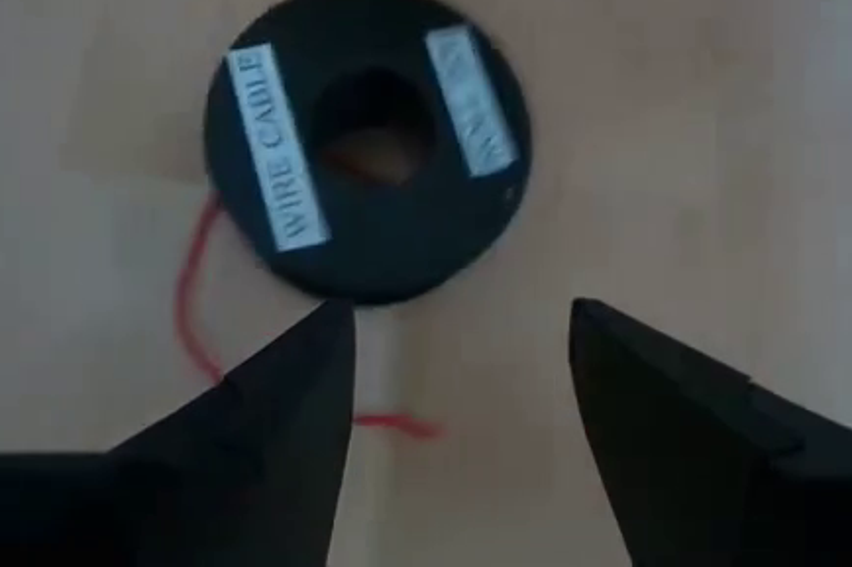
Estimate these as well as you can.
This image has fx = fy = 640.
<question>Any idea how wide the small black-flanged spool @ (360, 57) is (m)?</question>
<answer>0.066 m.</answer>
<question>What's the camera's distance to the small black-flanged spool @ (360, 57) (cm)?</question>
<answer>13.4 cm.</answer>
